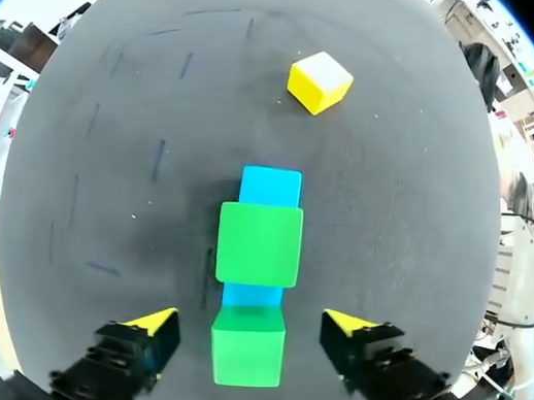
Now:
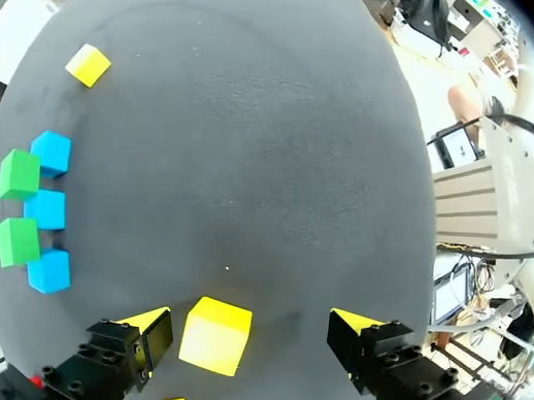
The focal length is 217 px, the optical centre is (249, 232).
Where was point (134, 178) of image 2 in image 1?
[381, 271]
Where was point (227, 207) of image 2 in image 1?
[426, 303]
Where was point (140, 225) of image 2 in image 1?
[376, 311]
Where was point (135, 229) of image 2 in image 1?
[371, 314]
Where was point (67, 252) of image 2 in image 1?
hidden
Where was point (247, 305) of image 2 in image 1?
hidden
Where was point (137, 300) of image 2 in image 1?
hidden
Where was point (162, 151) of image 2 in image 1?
[405, 253]
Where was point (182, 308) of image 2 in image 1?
hidden
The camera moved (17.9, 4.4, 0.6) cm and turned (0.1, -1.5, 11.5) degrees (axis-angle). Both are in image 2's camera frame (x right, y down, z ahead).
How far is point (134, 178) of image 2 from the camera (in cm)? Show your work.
Same point in image 1: (381, 271)
Lens distortion: too large to triangulate
Depth by eye ≈ 12.6 cm
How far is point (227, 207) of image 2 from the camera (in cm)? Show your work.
Same point in image 1: (426, 303)
Lens distortion: too large to triangulate
Depth by eye ≈ 12.3 cm
